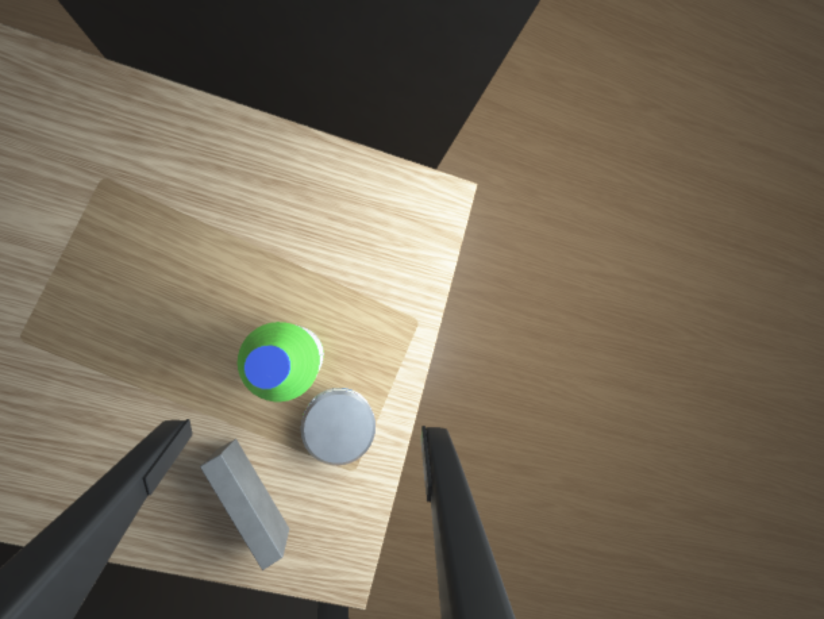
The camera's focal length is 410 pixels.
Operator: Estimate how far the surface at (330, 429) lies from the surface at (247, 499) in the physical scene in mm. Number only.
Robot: 108
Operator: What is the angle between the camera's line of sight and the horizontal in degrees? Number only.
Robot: 78
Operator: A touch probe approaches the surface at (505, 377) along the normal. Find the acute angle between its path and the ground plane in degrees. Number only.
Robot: 90
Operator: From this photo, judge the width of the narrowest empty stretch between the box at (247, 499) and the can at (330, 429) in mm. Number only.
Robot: 68
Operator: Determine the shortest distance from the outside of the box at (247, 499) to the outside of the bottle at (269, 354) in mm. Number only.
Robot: 84
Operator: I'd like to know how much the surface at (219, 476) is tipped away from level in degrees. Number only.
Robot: 0
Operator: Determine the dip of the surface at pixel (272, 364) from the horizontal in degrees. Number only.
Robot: 0
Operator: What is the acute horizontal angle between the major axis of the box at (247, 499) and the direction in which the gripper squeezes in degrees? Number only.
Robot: 58
